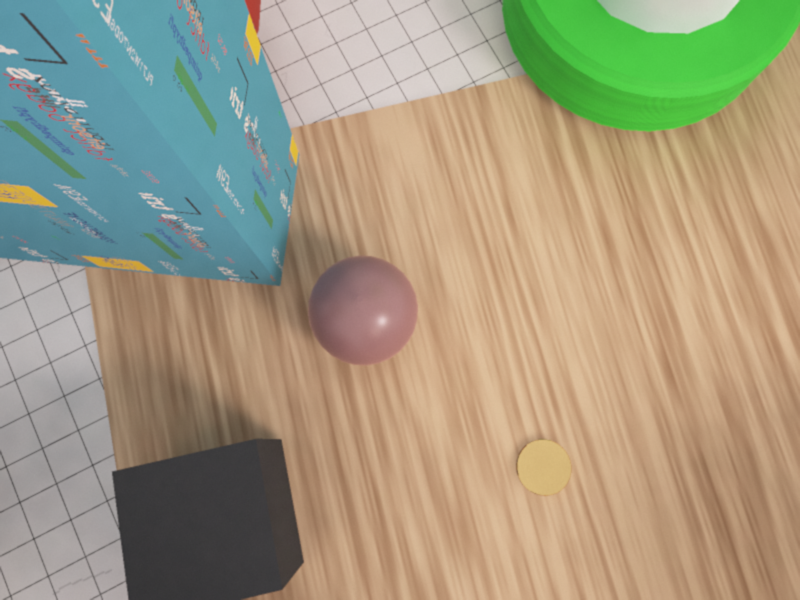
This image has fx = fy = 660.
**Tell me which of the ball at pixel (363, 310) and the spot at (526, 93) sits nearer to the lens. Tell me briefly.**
Pretty sure it's the ball at pixel (363, 310).

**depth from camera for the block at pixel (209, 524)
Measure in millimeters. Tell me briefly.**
Maybe 200 mm.

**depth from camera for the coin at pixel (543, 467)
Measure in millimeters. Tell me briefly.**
Maybe 246 mm.

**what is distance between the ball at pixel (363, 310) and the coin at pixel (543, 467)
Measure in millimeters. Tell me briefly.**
It's about 92 mm.

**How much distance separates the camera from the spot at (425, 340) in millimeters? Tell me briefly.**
Its depth is about 258 mm.

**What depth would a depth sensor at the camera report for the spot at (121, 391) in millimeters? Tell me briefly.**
It's roughly 254 mm from the lens.

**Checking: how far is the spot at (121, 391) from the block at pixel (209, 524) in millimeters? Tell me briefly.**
My estimate is 80 mm.

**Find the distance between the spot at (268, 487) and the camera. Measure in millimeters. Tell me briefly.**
It's roughly 208 mm from the lens.

